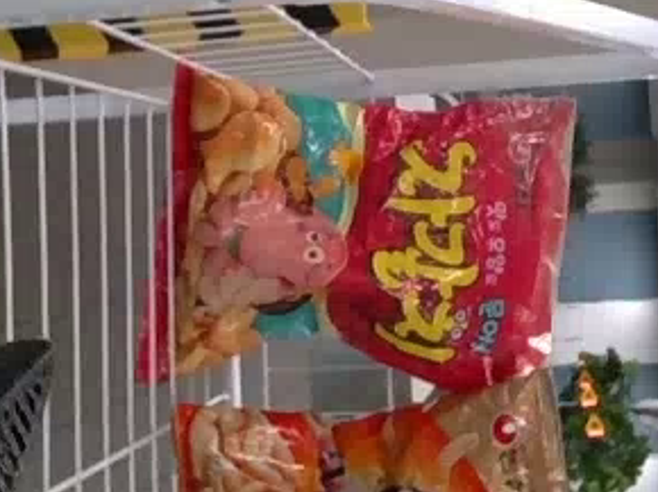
Operator: Let me know the depth of the red bag at x=420, y=239. Answer in centimetres. No need to be exact. Write numbers in words.
Robot: Forty-six centimetres.
Operator: The surface at x=225, y=189 is how far from the red bag at x=420, y=239, in centimetres? No need to be exact. Write numbers in words.
Robot: Ten centimetres.
Operator: Depth reading at the surface at x=434, y=411, in centimetres? No need to be exact. Write numbers in words.
Robot: Forty-seven centimetres.
Operator: What depth does the camera see the surface at x=243, y=316 at, in centimetres? No need to be exact. Write numbers in words.
Robot: Forty-nine centimetres.
Operator: What's the camera depth reading for the surface at x=402, y=236, in centimetres? No need to be exact. Write numbers in words.
Robot: Forty-six centimetres.
